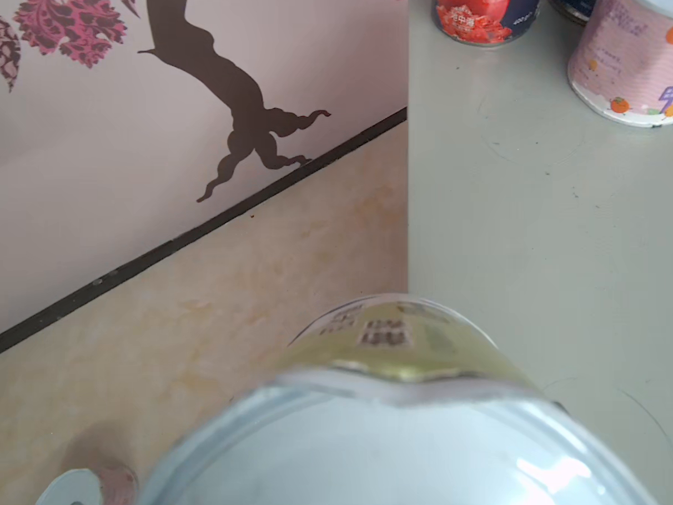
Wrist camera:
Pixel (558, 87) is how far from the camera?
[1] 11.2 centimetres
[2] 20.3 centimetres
[2] 20.3 centimetres
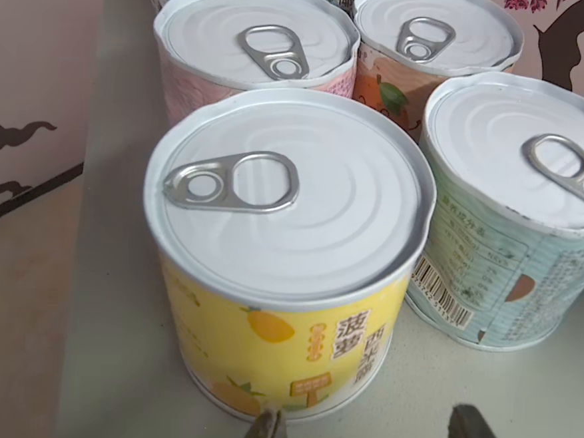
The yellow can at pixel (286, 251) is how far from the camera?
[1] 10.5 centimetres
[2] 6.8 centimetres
[1] 10.5 centimetres
